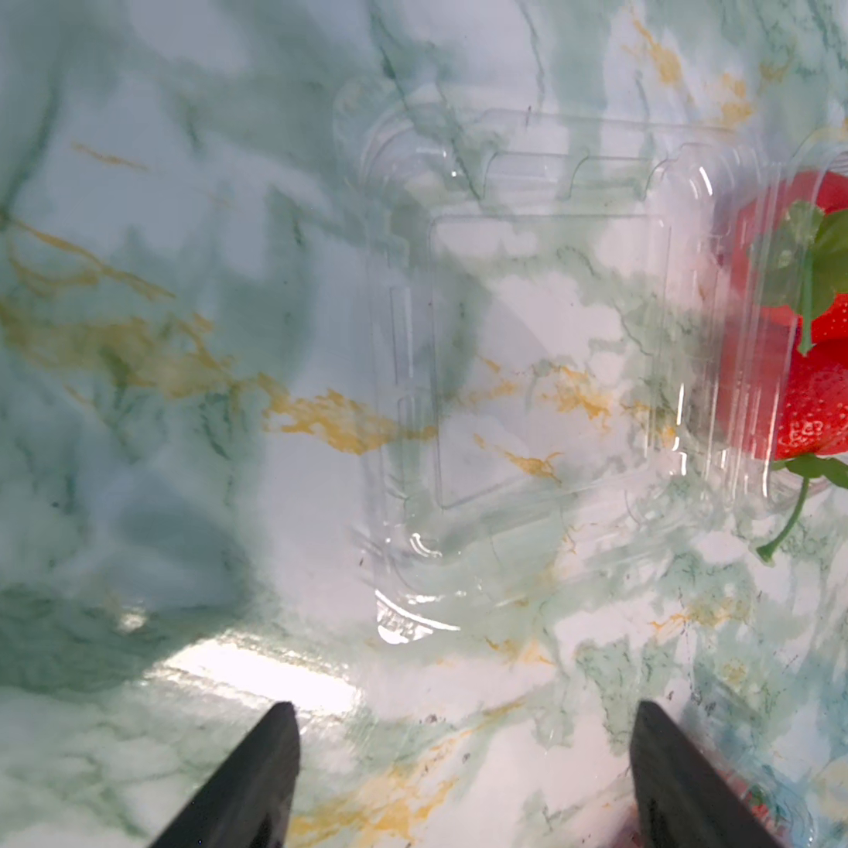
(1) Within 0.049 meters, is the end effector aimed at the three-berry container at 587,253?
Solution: no
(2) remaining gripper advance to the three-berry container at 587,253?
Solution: 0.080 meters
